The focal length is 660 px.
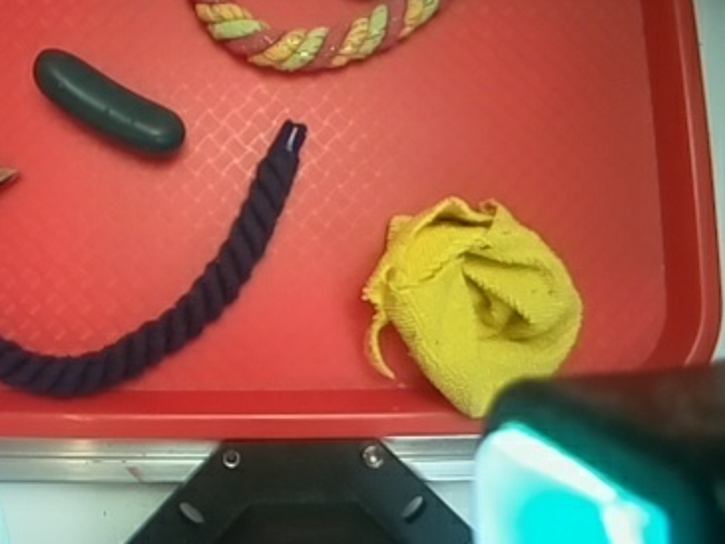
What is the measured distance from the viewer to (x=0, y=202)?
0.28m

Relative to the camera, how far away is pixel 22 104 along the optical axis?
0.28 m

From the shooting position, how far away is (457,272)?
28.3cm

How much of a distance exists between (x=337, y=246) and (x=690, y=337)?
0.17 meters

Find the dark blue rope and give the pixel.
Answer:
[132, 353]

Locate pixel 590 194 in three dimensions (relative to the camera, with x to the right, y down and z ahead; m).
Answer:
(0.109, -0.037, 0.333)

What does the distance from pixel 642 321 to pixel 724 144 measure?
106mm

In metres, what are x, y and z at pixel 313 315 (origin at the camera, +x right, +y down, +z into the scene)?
(-0.022, 0.020, 0.303)

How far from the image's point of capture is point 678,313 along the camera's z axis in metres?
0.33

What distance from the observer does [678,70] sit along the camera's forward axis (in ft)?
1.10

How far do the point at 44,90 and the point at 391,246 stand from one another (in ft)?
0.56

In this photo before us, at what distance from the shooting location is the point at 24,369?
0.27 m

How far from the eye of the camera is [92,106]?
0.27 m

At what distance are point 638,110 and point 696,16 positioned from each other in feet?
0.23

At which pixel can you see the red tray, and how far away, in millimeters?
[636,60], 343 millimeters

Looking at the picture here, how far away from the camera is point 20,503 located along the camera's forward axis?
277 mm
